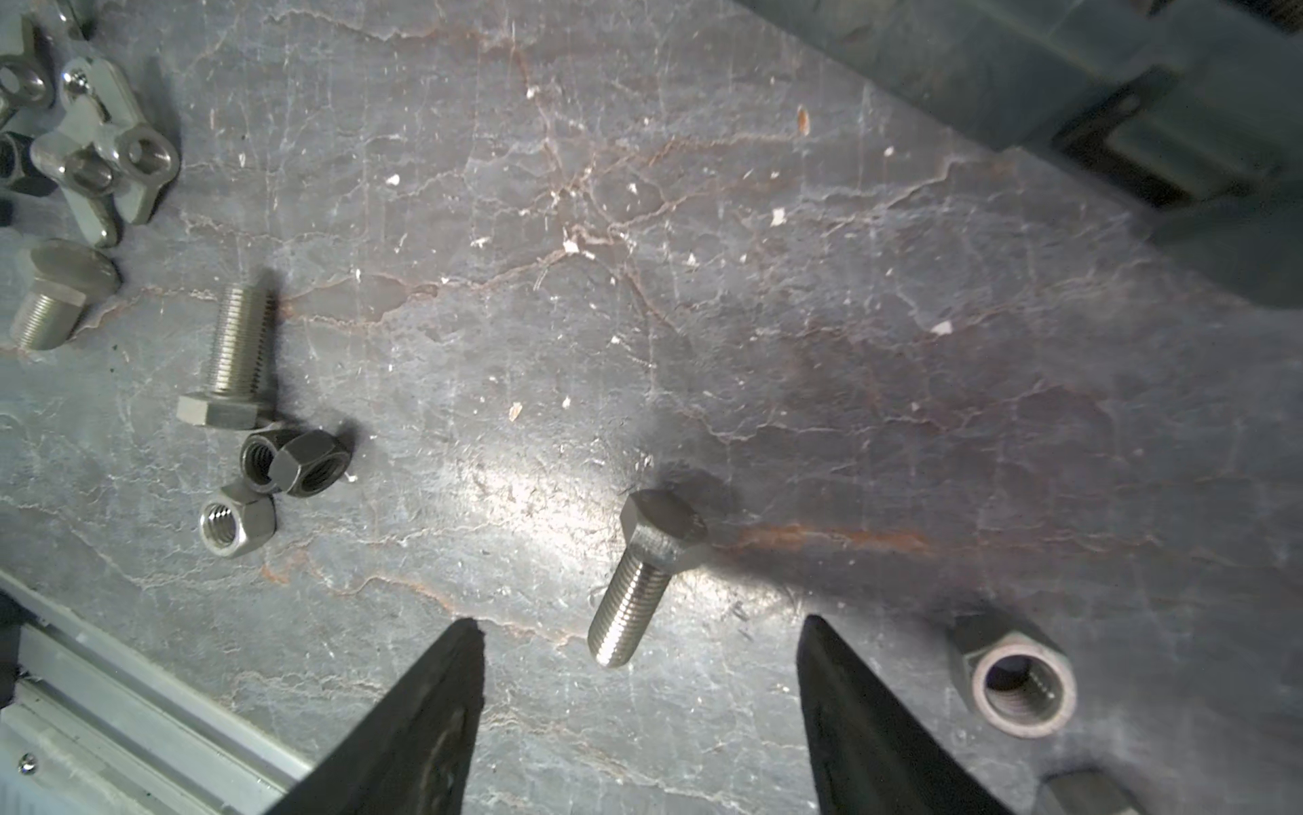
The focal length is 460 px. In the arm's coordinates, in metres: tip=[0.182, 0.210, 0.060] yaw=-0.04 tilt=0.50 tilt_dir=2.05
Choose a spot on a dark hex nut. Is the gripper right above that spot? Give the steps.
Dark hex nut: at (1016, 678)
Going straight down, the gripper lands at: (667, 580)
Offset right in the picture: about 0.091 m
Offset up in the picture: about -0.022 m
Picture right, in the arm's axes = (cos(yaw), sin(yaw)) = (cos(-0.04), sin(-0.04)) = (0.999, -0.040)
Picture up, in the arm's axes = (-sin(yaw), cos(yaw)) = (0.040, 0.999)
Move = offset right * picture right + offset up * picture up = 0.091 * (0.999, -0.040) + (-0.022) * (0.040, 0.999) = (0.090, -0.026) m
Target = tip + move = (0.182, 0.210) + (0.090, -0.026) = (0.272, 0.184) m
Distance to move = sqrt(0.090^2 + (-0.026)^2) = 0.094 m
Lined up (within 0.02 m)? 0.094 >= 0.02, so no
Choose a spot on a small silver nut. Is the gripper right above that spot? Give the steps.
Small silver nut: at (236, 518)
Going straight down, the gripper lands at: (667, 580)
Offset right in the picture: about -0.167 m
Offset up in the picture: about 0.002 m
Picture right, in the arm's axes = (cos(yaw), sin(yaw)) = (cos(-0.04), sin(-0.04)) = (0.999, -0.040)
Picture up, in the arm's axes = (-sin(yaw), cos(yaw)) = (0.040, 0.999)
Move = offset right * picture right + offset up * picture up = -0.167 * (0.999, -0.040) + 0.002 * (0.040, 0.999) = (-0.167, 0.009) m
Target = tip + move = (0.182, 0.210) + (-0.167, 0.009) = (0.015, 0.219) m
Distance to move = sqrt((-0.167)^2 + 0.009^2) = 0.167 m
Lined up (within 0.02 m)? 0.167 >= 0.02, so no
